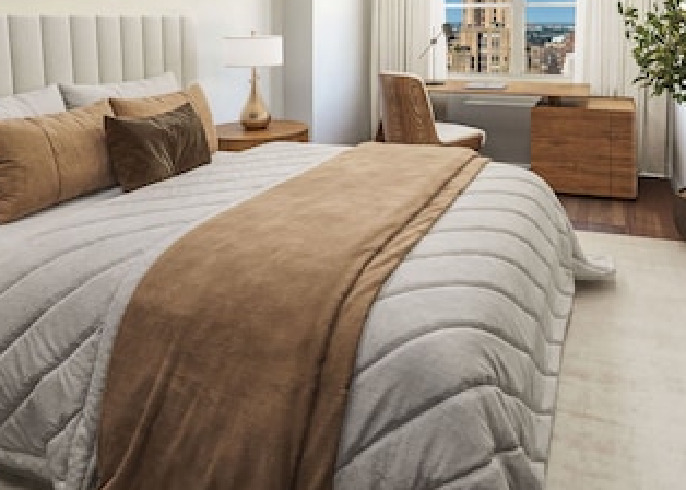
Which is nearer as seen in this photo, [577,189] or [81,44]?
[81,44]

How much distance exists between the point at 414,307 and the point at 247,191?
3.73 ft

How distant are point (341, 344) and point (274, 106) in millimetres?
3756

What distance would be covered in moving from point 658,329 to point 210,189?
1.86 m

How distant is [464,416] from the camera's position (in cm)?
148

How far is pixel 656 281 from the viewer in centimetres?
337

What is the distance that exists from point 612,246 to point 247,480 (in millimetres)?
2871

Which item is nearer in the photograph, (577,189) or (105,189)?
(105,189)

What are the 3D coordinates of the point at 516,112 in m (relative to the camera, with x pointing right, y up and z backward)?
(1.52, 1.16, -6.06)

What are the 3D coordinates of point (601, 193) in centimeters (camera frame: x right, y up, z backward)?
(184, 37, -496)

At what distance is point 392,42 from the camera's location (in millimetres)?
6038

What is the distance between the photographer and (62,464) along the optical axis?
76.4 inches

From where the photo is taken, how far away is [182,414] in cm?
172

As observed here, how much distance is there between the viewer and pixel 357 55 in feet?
19.6

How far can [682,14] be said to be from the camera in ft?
12.0

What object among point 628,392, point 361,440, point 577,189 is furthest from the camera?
point 577,189

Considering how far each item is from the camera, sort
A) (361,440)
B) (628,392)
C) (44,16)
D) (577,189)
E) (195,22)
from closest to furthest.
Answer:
(361,440), (628,392), (44,16), (195,22), (577,189)

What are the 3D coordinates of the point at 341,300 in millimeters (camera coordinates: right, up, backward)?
(2, -121, -1677)

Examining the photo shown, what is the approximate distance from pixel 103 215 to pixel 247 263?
2.49ft

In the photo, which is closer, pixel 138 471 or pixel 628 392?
pixel 138 471

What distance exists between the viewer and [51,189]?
254 centimetres

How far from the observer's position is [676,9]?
3.74 m

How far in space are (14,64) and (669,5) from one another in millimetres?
3288
